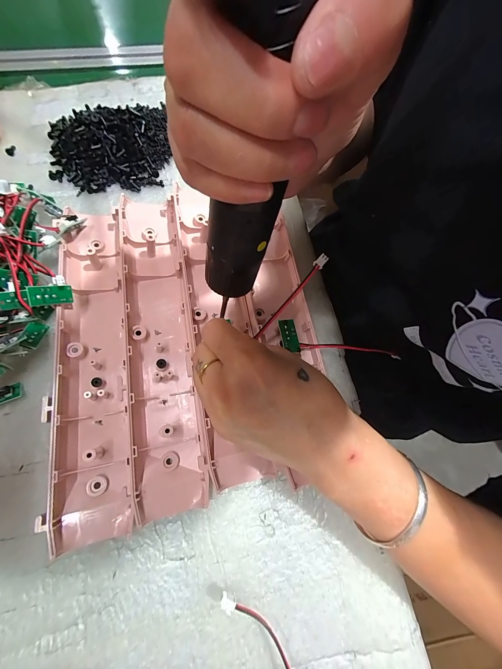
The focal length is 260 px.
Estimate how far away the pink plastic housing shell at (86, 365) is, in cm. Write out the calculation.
Edge pixels: (90, 216), (90, 544)
True size ~ 27.1 cm
Size in pixels = 544 - 216 = 328 px
Depth = focal length * true size / size in pixels = 260 * 27.1 / 328 = 21.5 cm
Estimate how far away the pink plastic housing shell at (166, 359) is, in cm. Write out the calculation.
Edge pixels: (158, 206), (172, 514)
True size ~ 26.3 cm
Size in pixels = sqrt((172 - 158)**2 + (514 - 206)**2) = 308 px
Depth = focal length * true size / size in pixels = 260 * 26.3 / 308 = 22.2 cm
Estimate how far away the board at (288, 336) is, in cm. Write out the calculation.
Edge pixels: (287, 319), (291, 352)
True size ~ 2.7 cm
Size in pixels = sqrt((291 - 287)**2 + (352 - 319)**2) = 33 px
Depth = focal length * true size / size in pixels = 260 * 2.7 / 33 = 21.3 cm
